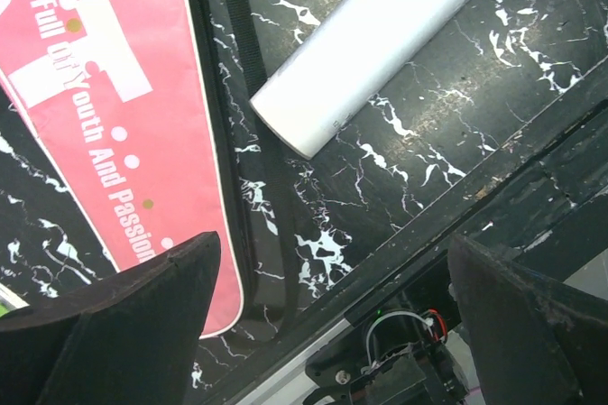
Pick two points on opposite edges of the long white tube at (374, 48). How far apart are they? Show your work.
Actual span ~ 6.2 cm
Edges: (335, 9), (397, 71)
Span in pixels = sqrt((397 - 335)**2 + (71 - 9)**2) = 88 px
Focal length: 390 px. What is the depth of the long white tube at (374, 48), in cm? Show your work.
Depth = focal length * actual span / span in pixels = 390 * 6.2 / 88 = 27.5 cm
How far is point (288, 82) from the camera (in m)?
0.275
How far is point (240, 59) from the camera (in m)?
0.325
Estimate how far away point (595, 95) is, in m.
0.346
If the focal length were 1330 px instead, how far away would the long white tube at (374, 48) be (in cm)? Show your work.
Depth = focal length * actual span / span in pixels = 1330 * 6.2 / 88 = 93.7 cm
